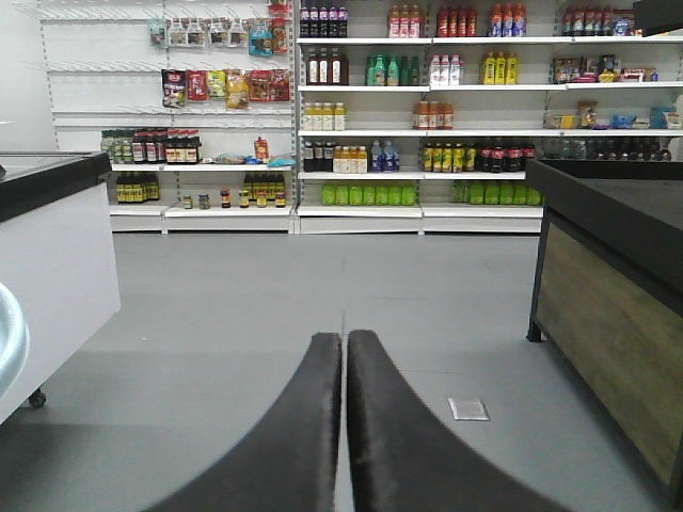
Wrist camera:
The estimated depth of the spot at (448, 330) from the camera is 7.6 ft.
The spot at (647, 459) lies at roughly 4.3 ft from the camera.
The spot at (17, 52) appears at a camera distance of 11.8 ft.
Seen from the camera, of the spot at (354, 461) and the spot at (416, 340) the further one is the spot at (416, 340).
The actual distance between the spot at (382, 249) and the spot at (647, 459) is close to 7.2 ft.
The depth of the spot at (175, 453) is 5.1 ft.
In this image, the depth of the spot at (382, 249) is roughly 11.2 ft.
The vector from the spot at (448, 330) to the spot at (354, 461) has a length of 7.5 ft.
